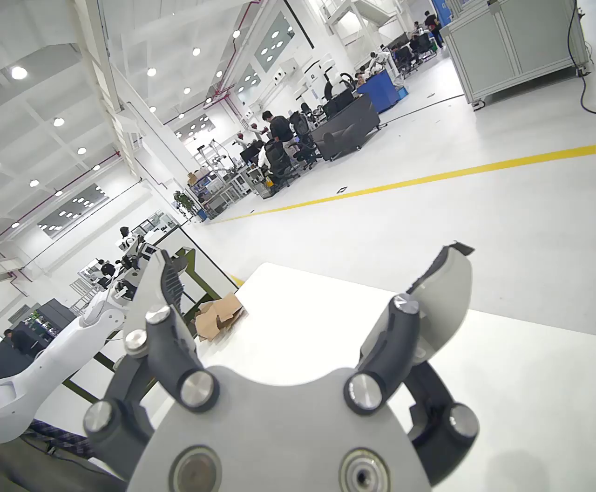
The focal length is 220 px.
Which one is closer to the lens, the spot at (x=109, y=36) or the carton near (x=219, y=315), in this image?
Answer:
Comparing the spot at (x=109, y=36) with the carton near (x=219, y=315), the nearer to the camera is the carton near (x=219, y=315).
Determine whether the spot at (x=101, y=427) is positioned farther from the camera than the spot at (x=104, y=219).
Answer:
No
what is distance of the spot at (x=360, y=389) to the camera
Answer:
The estimated depth of the spot at (x=360, y=389) from the camera is 0.06 m.
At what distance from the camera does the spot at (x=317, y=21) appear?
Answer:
From where the picture was taken, the spot at (x=317, y=21) is about 4.40 m away.
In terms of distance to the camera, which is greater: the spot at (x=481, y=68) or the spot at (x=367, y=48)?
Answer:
In this photo, of the spot at (x=481, y=68) and the spot at (x=367, y=48), the more distant one is the spot at (x=367, y=48).
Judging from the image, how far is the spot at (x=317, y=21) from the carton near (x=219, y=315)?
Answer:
The 3D distance between the spot at (x=317, y=21) and the carton near (x=219, y=315) comes to 6.07 m.
